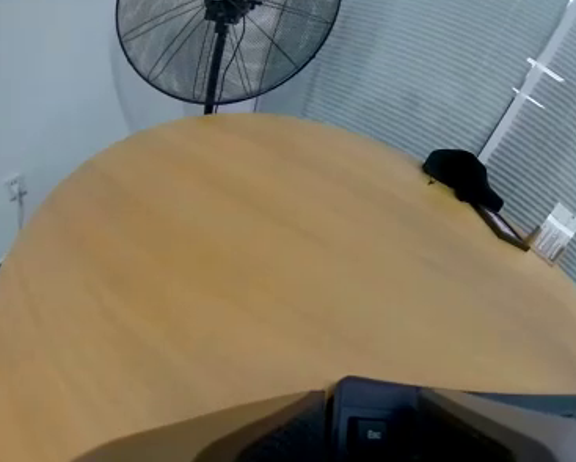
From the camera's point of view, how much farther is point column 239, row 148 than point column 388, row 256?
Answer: 12.8 centimeters.
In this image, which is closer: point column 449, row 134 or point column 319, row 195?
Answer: Point column 319, row 195.
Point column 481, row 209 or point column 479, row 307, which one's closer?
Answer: Point column 479, row 307.
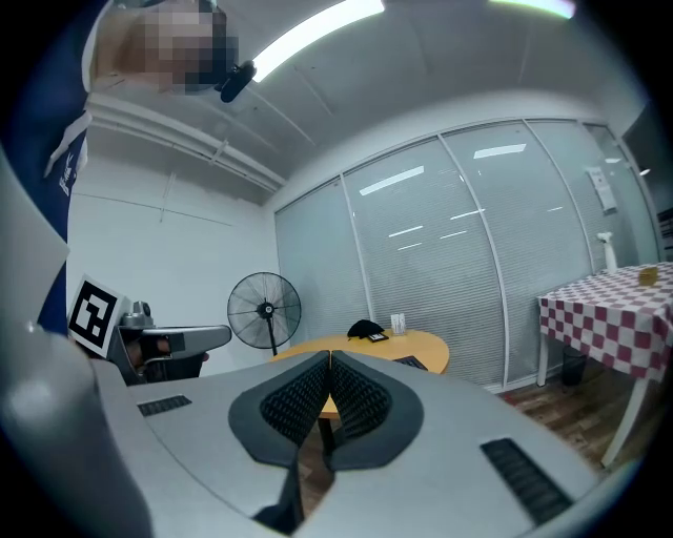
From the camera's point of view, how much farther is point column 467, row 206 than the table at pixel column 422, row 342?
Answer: 27.1 centimeters.
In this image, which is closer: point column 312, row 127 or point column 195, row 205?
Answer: Point column 195, row 205.
